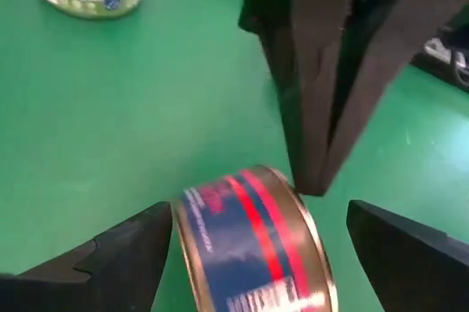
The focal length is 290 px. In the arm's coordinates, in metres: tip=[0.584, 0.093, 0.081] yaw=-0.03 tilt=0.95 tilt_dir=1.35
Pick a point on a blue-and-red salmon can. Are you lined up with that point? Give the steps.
Blue-and-red salmon can: at (255, 256)
Spot straight below the gripper: (264, 211)
Error right in the picture ≈ -0.007 m
Error up in the picture ≈ -0.020 m
Picture right, in the arm's axes = (cos(yaw), sin(yaw)) = (cos(-0.03), sin(-0.03)) = (1.000, -0.030)
Picture up, in the arm's axes = (-sin(yaw), cos(yaw)) = (0.030, 1.000)
Move = error right × picture right + error up × picture up = -0.007 × (1.000, -0.030) + (-0.020) × (0.030, 1.000) = (-0.008, -0.020) m
Target = tip + move = (0.584, 0.093) + (-0.008, -0.020) = (0.576, 0.073) m
Length of the move = √((-0.008)² + (-0.020)²) = 0.022 m
Lined up (within 0.02 m)? 0.022 ≥ 0.02, so no
